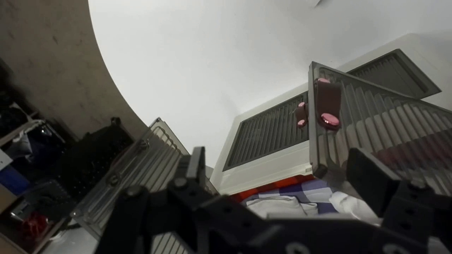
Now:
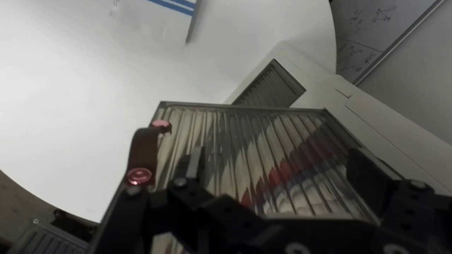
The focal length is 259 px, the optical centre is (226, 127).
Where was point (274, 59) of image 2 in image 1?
[399, 49]
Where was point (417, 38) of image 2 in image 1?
out of view
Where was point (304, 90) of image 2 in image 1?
[439, 90]
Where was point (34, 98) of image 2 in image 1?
[159, 14]
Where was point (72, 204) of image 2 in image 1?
[151, 116]
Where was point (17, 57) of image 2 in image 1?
out of view
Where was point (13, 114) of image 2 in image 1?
[137, 22]
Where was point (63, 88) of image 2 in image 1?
[186, 13]
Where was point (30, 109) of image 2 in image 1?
[153, 22]
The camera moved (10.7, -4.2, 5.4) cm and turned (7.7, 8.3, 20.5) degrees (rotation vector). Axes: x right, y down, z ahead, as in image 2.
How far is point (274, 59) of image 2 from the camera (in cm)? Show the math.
Match in image 1: (399, 49)
Lens distortion: small
Without the rotation = (399, 49) rotated by (-7.7, -8.3, -20.5) degrees = (317, 46)
Disparity in x = 317 − 274 = 43 px
Pixels from centre = 317 − 226 = 91 px
Depth = (focal length × move right − pixels from centre × move ahead) / disparity = (259 × 10.7 − 91 × 5.4) / 43 = (2771.3 − 491.4) / 43 = 2279.9 / 43 = 53.0 cm
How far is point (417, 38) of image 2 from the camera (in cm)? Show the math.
Match in image 1: out of view, so can't triangulate
Depth ≈ 77.4 cm
